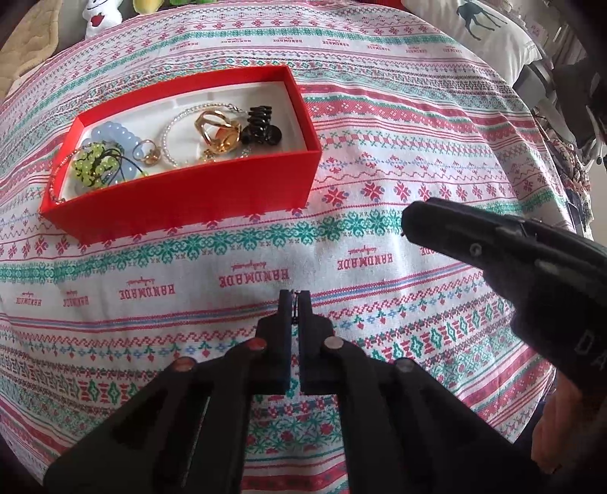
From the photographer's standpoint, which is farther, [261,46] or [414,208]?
[261,46]

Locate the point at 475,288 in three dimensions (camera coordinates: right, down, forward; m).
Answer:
(0.153, 0.041, 0.149)

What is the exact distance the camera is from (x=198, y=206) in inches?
5.03

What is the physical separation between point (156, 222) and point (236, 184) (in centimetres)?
6.1

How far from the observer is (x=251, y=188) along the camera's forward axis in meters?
0.123

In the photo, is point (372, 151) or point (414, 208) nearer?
point (414, 208)

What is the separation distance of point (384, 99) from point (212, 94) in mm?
180

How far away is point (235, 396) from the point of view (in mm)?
53

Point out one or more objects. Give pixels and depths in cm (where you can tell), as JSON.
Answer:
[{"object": "thin chain", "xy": [52, 189]}, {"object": "patterned bedspread", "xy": [379, 160], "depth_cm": 17.5}]

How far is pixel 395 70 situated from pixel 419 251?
0.896 ft

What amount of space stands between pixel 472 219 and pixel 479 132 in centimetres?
30.5

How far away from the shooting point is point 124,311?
0.115m

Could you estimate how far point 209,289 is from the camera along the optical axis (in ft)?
0.420

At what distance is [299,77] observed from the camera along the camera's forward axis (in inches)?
7.97

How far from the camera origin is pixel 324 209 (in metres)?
0.155

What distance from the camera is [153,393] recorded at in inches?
1.88

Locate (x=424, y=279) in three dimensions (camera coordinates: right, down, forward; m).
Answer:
(0.095, 0.030, 0.149)

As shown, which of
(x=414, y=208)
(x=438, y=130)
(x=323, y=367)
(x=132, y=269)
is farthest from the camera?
(x=438, y=130)
